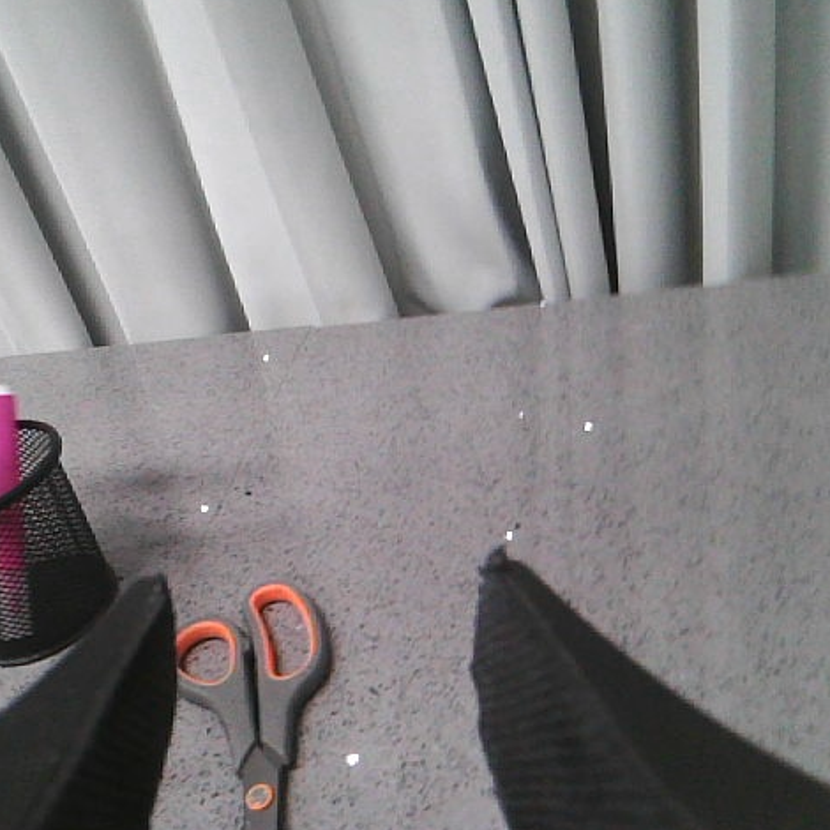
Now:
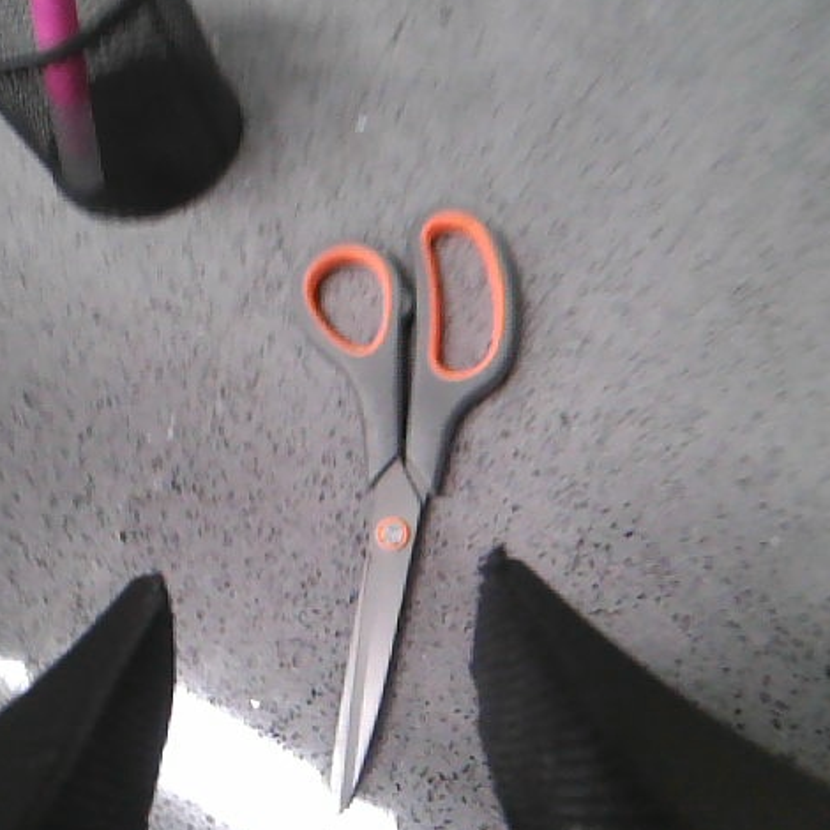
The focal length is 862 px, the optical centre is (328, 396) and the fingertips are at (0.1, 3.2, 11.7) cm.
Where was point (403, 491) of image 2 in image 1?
[263, 764]
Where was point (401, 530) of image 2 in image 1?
[266, 791]
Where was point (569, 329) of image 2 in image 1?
[363, 635]
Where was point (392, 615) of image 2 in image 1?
out of view
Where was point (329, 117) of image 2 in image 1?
[178, 562]
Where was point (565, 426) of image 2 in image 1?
[375, 694]
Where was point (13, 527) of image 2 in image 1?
out of view
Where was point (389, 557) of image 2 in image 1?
[260, 814]
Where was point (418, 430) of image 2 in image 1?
[267, 720]
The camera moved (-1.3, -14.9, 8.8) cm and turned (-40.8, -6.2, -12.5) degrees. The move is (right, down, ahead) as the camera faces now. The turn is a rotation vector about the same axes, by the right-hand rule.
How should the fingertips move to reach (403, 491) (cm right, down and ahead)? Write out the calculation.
Same point in image 1: (263, 764)
Lens distortion: small
Without the rotation = (263, 764) rotated by (40.8, 6.2, 12.5) degrees = (353, 114)
Parallax in y = 114 - 491 = -377 px
Pixels from centre = 114 - 396 = -282 px
Depth = (focal length * move down - pixels from centre * move ahead) / parallax = (862 * (-14.9) - (-282) * 8.8) / (-377) = (-12843.8 - (-2481.6)) / (-377) = -10362.2 / (-377) = 27.5 cm
Right of the camera = (x - centre x) * depth / focal length = (403 - 328) * 27.5 / 862 = 2.4 cm
Down from the camera = (y - centre y) * depth / focal length = (491 - 396) * 27.5 / 862 = 3.0 cm
From the fingertips = (right, down, depth) - fingertips = (2.4, 3.0, 27.5) - (0.1, 3.2, 11.7) = (2.3, -0.2, 15.8) cm
Between the fingers? no
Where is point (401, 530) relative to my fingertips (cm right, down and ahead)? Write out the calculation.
Same point in image 1: (266, 791)
Lens distortion: small
Without the rotation = (266, 791) rotated by (40.8, 6.2, 12.5) degrees = (351, 139)
Parallax in y = 139 - 530 = -391 px
Pixels from centre = 139 - 396 = -257 px
Depth = (focal length * move down - pixels from centre * move ahead) / parallax = (862 * (-14.9) - (-257) * 8.8) / (-391) = (-12843.8 - (-2261.6)) / (-391) = -10582.2 / (-391) = 27.1 cm
Right of the camera = (x - centre x) * depth / focal length = (401 - 328) * 27.1 / 862 = 2.3 cm
Down from the camera = (y - centre y) * depth / focal length = (530 - 396) * 27.1 / 862 = 4.2 cm
From the fingertips = (right, down, depth) - fingertips = (2.3, 4.2, 27.1) - (0.1, 3.2, 11.7) = (2.2, 1.0, 15.4) cm
Between the fingers? no
